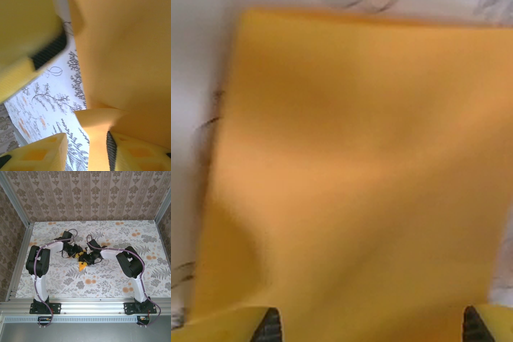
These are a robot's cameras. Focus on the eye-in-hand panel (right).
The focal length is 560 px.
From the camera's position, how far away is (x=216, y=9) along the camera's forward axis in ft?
0.261

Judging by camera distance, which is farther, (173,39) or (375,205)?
(375,205)

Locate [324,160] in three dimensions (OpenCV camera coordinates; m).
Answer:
(-0.003, -0.002, 0.104)

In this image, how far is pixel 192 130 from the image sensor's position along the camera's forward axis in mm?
87

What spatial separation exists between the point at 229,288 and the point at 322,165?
0.094 ft

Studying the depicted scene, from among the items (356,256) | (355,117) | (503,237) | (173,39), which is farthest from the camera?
(503,237)

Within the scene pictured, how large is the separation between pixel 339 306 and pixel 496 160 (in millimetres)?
52

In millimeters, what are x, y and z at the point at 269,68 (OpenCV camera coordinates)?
(-11, -16, 88)

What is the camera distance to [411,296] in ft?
0.480

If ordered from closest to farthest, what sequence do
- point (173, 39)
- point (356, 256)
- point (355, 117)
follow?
point (173, 39), point (355, 117), point (356, 256)

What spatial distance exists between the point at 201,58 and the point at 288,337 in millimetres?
67

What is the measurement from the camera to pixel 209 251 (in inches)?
3.94

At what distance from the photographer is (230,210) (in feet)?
0.321

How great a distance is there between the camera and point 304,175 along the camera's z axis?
103 mm

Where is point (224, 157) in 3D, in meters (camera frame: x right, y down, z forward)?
(-0.019, -0.002, 0.092)

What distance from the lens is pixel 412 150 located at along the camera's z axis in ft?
0.382

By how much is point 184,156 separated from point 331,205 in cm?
3.3

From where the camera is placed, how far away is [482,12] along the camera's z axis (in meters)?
0.112

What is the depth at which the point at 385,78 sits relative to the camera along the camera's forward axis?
0.102 m

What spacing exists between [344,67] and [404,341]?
8.9cm

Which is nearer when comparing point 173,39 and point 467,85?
point 173,39

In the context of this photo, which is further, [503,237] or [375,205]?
[503,237]

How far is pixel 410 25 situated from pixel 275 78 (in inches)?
1.13
